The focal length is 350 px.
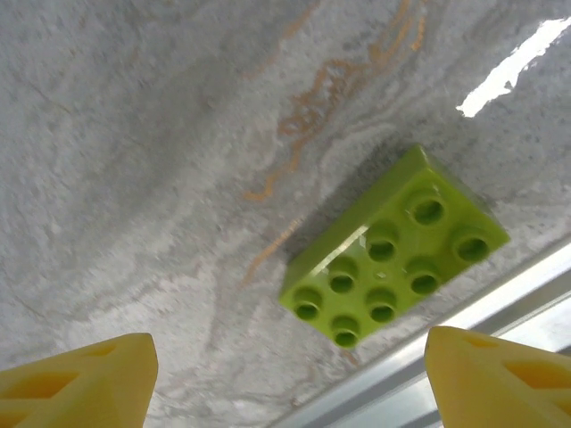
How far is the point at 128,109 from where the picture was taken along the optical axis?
111 mm

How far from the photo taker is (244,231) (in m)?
0.126

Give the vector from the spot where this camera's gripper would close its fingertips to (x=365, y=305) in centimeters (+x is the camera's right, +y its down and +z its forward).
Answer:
(2.3, -0.7, 1.5)

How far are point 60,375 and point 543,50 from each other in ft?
0.434

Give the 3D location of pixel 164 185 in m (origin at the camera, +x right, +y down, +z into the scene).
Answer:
(-0.043, -0.010, 0.123)

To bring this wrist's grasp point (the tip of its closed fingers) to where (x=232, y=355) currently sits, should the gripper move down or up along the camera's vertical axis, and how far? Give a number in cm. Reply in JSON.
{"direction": "down", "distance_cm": 3.0}

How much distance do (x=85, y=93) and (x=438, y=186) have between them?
0.362 ft

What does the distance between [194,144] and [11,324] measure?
0.509 feet

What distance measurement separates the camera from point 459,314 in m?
0.129

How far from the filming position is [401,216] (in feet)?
0.301

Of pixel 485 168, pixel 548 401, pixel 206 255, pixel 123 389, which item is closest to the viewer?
pixel 548 401

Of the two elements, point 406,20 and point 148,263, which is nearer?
point 406,20

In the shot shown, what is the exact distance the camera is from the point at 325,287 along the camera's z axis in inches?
4.25

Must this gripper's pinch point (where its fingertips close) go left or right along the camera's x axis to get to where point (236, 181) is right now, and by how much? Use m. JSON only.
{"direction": "left", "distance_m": 0.018}

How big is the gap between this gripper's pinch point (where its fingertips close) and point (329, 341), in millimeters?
59

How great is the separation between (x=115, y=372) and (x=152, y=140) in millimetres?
72

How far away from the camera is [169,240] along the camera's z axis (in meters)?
0.135

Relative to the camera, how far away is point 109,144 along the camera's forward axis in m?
0.119

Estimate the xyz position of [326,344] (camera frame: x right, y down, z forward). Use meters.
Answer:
(0.017, 0.055, 0.147)

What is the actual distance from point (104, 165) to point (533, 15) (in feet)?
0.437

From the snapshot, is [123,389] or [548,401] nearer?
[548,401]

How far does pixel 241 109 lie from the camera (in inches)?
4.13

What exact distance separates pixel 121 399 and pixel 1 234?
0.390ft

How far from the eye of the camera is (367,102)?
0.098m

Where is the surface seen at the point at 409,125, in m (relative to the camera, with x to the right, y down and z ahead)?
(0.035, -0.025, 0.099)

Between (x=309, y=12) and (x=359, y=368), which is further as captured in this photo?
(x=359, y=368)

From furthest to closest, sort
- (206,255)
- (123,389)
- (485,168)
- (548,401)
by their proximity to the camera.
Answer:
(206,255)
(485,168)
(123,389)
(548,401)
